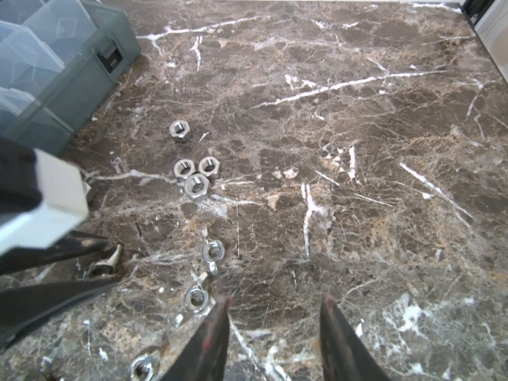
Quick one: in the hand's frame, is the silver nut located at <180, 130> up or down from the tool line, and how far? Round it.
up: 0.03m
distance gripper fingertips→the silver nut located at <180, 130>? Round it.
roughly 0.22m
